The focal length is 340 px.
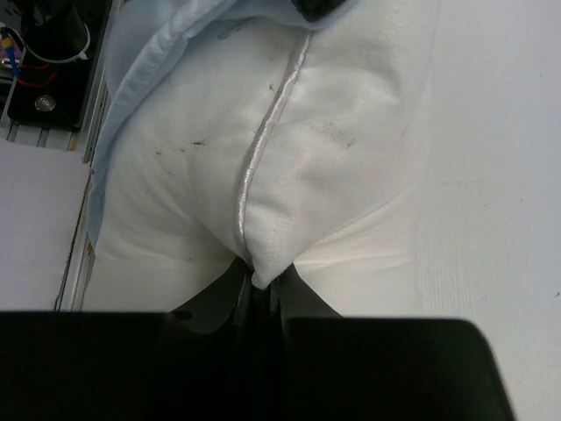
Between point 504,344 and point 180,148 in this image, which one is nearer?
point 180,148

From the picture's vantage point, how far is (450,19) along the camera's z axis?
20.28 inches

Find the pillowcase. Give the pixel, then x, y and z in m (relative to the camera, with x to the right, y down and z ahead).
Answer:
(140, 79), at (-0.054, -0.052, 0.131)

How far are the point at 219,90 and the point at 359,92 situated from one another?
0.051 metres

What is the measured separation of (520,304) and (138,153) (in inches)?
18.00

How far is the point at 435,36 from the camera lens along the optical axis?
19.62 inches

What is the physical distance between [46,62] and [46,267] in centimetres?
22.3

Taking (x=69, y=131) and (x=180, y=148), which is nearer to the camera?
(x=180, y=148)

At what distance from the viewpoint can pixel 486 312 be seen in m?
0.397

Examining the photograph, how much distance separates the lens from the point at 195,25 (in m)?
0.119

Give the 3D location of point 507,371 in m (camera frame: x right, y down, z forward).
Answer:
(0.257, 0.176, 0.383)

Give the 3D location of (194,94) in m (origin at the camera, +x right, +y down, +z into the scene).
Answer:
(-0.033, -0.046, 0.129)

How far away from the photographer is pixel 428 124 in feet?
1.438

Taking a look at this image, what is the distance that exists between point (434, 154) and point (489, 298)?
18.7 centimetres

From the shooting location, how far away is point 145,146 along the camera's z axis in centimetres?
14.0

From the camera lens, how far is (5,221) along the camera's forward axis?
331 mm

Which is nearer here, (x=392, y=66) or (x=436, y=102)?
(x=392, y=66)

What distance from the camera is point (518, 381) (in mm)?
383
